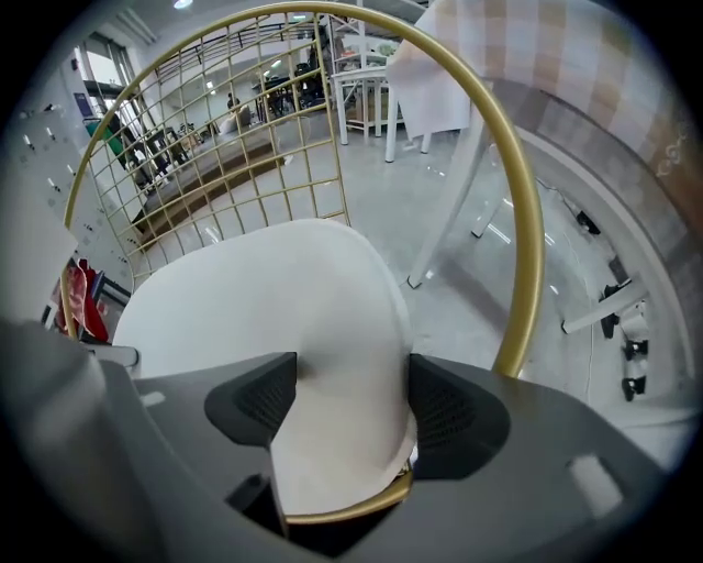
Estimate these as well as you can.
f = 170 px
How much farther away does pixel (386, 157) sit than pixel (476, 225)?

19.3 in.

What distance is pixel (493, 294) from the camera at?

23.6 in.

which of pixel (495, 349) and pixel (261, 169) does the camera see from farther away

Pixel (261, 169).

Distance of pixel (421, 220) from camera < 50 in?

Yes.

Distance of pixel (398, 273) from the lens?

27.2 in.

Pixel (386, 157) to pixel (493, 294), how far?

51.3 in.

